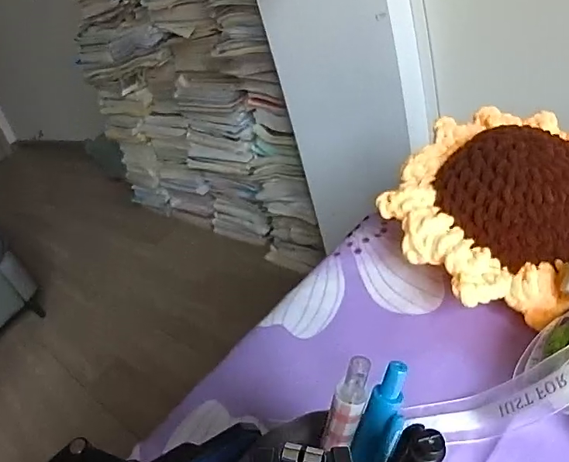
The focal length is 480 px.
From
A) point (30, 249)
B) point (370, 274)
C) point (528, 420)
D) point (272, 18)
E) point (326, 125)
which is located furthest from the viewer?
point (30, 249)

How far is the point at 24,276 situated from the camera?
128.6 cm

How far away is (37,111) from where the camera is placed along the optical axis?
2.749m

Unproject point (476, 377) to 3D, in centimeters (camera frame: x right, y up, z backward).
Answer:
(11.6, -8.5, -26.1)

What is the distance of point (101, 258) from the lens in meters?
1.526

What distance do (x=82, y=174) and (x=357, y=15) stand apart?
1.953 meters

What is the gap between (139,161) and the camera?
154.6cm

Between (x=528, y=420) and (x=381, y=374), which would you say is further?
(x=381, y=374)

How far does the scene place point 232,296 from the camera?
1199 mm

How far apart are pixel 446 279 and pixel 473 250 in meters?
0.044

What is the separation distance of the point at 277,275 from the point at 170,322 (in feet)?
0.980

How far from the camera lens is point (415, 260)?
0.316 metres

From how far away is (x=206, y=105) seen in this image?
1123 millimetres

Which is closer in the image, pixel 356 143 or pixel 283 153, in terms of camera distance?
pixel 356 143

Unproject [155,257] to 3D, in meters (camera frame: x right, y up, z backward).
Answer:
(-0.395, -0.073, -1.434)

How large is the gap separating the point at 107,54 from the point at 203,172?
466 mm

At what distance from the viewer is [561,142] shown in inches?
11.94

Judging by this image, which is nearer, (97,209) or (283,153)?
(283,153)

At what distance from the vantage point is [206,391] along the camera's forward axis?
304 millimetres

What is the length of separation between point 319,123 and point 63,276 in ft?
3.707

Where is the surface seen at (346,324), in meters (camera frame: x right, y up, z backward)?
(0.043, -0.064, -0.324)

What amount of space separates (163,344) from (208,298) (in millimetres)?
171

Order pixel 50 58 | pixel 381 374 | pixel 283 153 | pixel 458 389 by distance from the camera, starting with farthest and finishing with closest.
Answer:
pixel 50 58 > pixel 283 153 > pixel 381 374 > pixel 458 389
